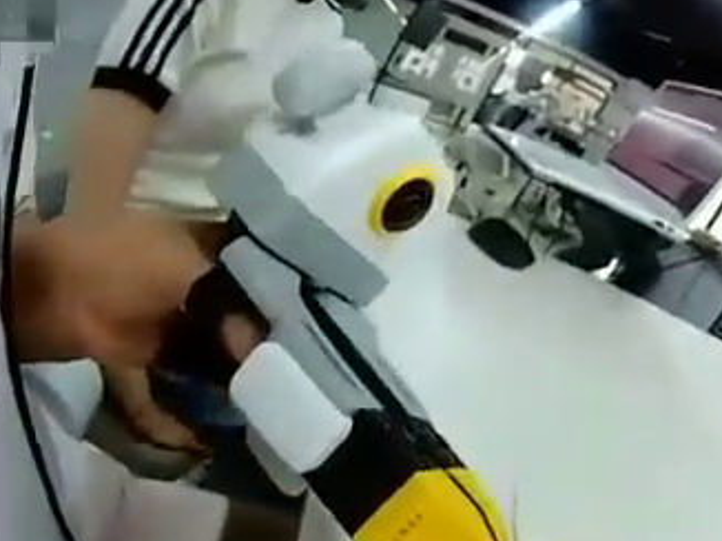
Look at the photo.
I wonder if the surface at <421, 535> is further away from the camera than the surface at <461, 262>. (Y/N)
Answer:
N
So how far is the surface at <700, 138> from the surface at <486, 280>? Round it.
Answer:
Best guess: 45 cm.
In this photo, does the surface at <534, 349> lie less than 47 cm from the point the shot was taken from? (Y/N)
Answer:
Y
